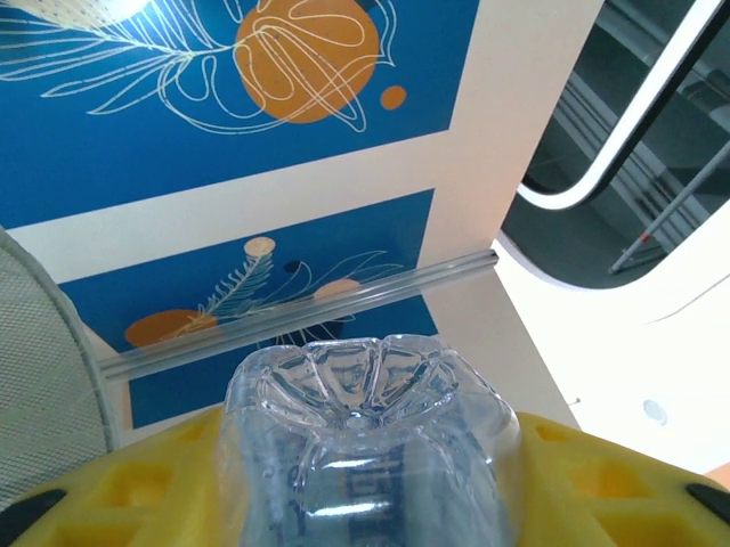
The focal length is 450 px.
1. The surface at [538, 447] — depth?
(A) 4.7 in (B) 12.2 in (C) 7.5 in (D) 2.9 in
(D) 2.9 in
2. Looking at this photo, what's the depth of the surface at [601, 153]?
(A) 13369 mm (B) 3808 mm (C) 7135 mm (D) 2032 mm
(D) 2032 mm
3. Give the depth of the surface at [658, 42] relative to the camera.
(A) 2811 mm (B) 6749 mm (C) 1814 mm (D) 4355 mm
(C) 1814 mm
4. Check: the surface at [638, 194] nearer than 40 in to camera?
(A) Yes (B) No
(B) No
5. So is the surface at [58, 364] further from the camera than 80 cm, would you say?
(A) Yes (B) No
(B) No
